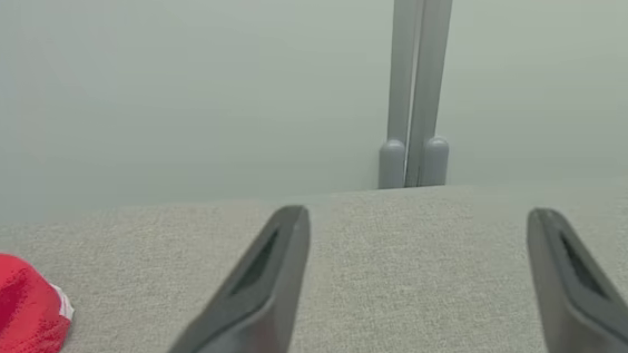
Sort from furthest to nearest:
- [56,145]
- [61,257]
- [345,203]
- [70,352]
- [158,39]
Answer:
1. [56,145]
2. [158,39]
3. [345,203]
4. [61,257]
5. [70,352]

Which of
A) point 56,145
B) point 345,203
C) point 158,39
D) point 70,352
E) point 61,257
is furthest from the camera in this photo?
point 56,145

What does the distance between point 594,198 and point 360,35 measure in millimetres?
376

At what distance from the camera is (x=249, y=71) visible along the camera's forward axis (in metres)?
0.736

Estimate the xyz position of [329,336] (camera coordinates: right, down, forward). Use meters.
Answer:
(0.010, 0.103, 0.349)

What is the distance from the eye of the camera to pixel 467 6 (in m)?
0.712

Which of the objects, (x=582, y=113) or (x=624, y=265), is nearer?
(x=624, y=265)

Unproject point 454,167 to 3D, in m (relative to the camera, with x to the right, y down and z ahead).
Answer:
(0.226, -0.015, 0.856)

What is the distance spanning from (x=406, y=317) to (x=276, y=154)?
0.479m

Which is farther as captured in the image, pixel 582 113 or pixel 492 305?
pixel 582 113

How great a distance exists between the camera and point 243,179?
0.823m

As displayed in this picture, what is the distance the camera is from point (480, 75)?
0.769 m

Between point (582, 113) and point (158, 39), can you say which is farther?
point (582, 113)

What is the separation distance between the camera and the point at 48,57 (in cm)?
70.1

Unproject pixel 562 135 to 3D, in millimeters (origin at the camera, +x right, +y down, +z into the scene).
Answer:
(404, -69, 840)

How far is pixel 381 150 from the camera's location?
82.0 cm

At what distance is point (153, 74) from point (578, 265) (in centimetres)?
70.0

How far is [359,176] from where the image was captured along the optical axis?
84.5 centimetres

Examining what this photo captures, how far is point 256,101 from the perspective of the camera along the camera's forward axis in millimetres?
760

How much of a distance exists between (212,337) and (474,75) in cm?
75.4

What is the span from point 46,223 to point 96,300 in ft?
0.425

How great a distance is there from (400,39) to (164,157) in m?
0.362

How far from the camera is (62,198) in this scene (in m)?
0.809
